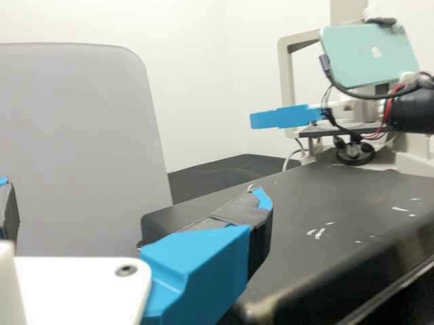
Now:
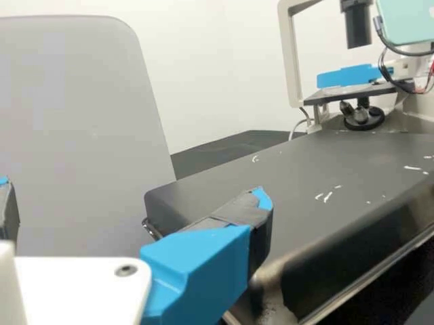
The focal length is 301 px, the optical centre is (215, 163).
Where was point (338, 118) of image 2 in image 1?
[331, 151]
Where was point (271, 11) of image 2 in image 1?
[271, 43]
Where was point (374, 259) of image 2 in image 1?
[362, 298]
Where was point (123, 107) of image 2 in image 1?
[127, 132]
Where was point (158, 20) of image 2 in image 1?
[162, 44]
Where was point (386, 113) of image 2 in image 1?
[376, 150]
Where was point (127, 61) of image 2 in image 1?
[133, 89]
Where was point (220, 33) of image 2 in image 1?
[221, 60]
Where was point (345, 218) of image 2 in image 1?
[336, 256]
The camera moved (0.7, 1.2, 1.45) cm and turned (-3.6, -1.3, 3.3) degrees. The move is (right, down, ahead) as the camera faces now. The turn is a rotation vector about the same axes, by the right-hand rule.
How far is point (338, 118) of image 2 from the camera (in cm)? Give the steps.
In image 1: (331, 151)
Lens distortion: small
With the camera's turn undone = (331, 151) rotated by (3.6, 1.3, -3.3) degrees = (338, 125)
Parallax in y = 125 − 118 = 7 px, too small to triangulate
Depth ≈ 67.6 cm
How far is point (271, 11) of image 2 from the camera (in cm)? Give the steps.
In image 1: (271, 43)
Lens distortion: small
With the camera's turn undone = (271, 43) rotated by (3.6, 1.3, -3.3) degrees = (272, 17)
Parallax in y = 17 − 11 = 6 px, too small to triangulate
Depth ≈ 123.2 cm
